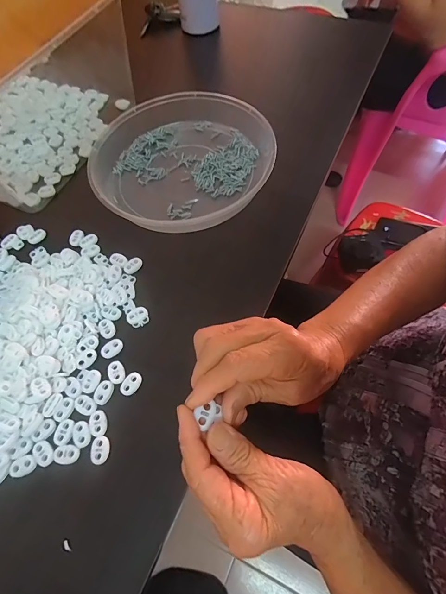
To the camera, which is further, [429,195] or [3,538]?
[429,195]

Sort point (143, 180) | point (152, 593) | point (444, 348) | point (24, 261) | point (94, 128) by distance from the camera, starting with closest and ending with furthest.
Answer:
point (444, 348), point (24, 261), point (143, 180), point (94, 128), point (152, 593)

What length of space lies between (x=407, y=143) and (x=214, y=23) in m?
1.21

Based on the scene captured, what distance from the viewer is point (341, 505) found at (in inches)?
8.62

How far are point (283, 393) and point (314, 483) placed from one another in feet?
0.20

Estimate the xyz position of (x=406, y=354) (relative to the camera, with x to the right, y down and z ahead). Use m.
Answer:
(0.194, 0.060, 0.341)

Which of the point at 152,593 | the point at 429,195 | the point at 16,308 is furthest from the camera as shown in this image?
the point at 429,195

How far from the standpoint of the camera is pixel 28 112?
0.53m

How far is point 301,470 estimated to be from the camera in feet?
0.70

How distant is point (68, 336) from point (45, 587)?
0.858ft

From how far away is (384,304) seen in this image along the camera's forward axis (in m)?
0.29

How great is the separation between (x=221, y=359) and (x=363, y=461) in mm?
209

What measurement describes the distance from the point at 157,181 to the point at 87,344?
0.24 metres

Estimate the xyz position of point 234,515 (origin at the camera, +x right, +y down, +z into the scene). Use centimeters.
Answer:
(0.7, 12.7, 18.8)

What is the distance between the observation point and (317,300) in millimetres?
547

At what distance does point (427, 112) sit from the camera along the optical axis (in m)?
0.91

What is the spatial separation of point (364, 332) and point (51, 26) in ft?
2.60

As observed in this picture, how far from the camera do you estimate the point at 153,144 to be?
472 mm

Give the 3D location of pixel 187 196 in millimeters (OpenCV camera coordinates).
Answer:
(-47, -132, 424)

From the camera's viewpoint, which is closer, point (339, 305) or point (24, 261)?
point (339, 305)

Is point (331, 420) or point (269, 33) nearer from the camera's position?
point (331, 420)

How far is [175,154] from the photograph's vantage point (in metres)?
0.46

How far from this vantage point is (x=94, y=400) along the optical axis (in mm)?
305
